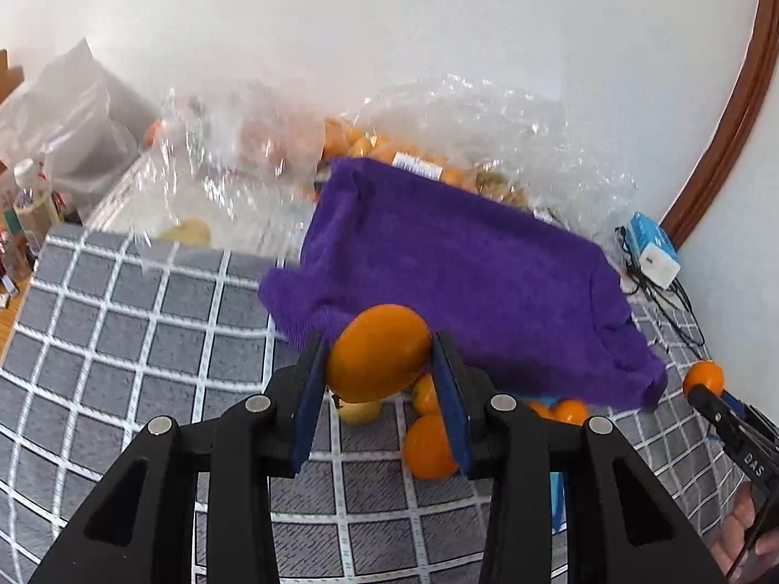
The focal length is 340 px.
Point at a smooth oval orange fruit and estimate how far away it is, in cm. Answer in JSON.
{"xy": [379, 354], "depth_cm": 10.7}
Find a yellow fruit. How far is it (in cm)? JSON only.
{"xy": [352, 413], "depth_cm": 18.0}
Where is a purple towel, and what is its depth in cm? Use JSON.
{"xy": [531, 303], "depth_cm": 30.2}
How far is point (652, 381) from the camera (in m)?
0.226
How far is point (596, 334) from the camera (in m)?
0.295
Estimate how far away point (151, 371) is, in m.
0.163
